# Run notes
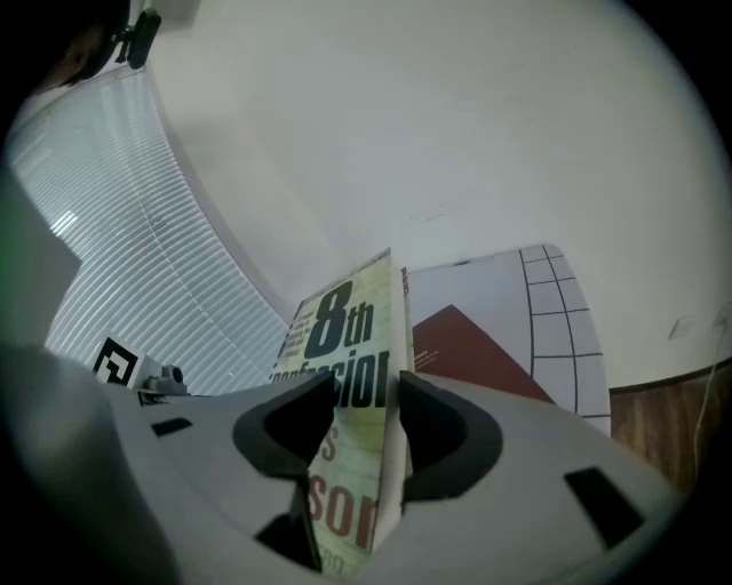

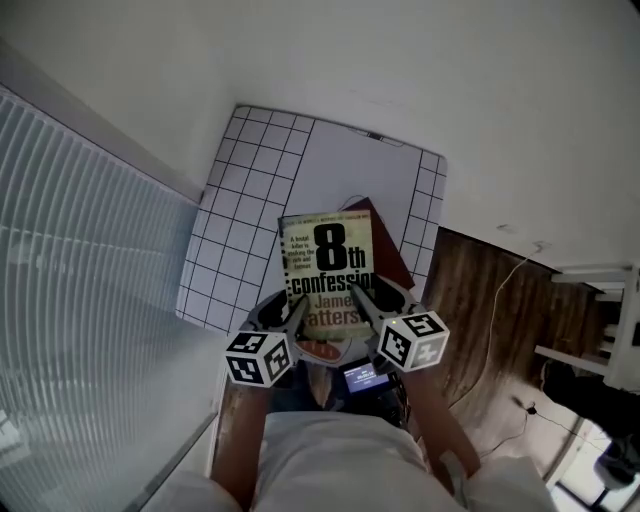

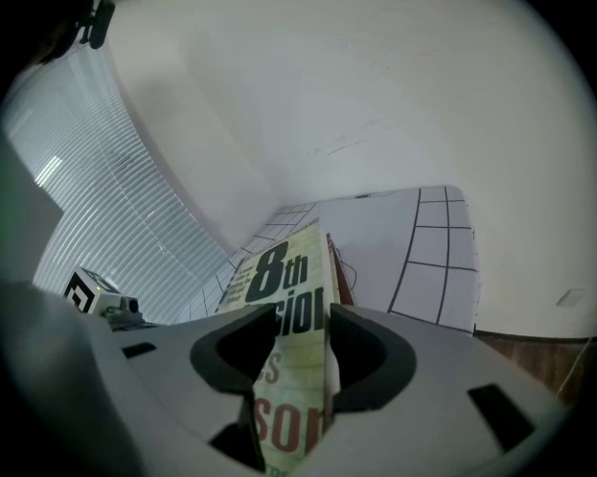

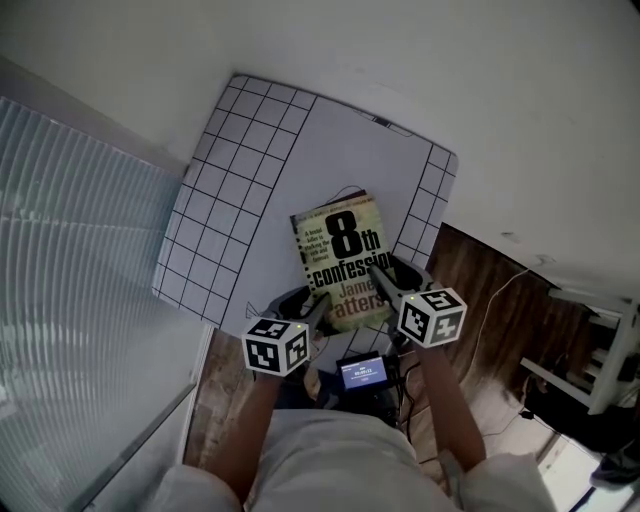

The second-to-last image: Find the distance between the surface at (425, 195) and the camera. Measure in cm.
20.8
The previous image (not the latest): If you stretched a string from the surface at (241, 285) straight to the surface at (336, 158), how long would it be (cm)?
32.9
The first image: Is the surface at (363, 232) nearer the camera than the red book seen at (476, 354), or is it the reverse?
red book seen at (476, 354)
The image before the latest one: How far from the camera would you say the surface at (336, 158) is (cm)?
31.1
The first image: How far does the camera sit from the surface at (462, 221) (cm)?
33.3
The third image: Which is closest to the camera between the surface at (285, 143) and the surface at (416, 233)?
surface at (416, 233)
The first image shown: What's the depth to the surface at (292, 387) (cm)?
7.4
